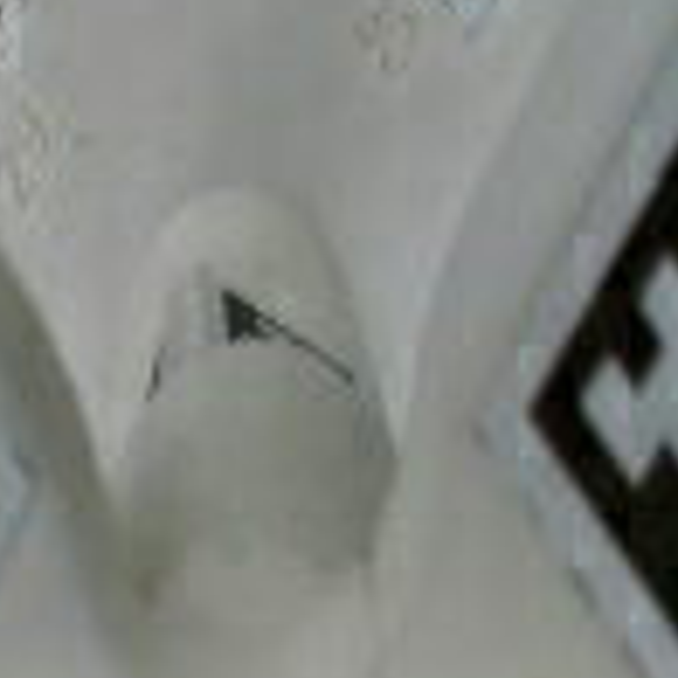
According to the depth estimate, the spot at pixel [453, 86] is 185 millimetres from the camera.
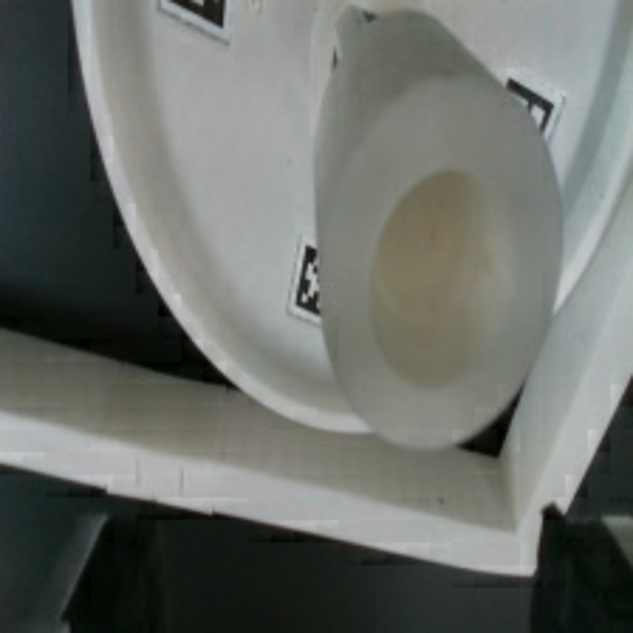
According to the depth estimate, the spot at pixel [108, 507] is 258 millimetres from the camera.
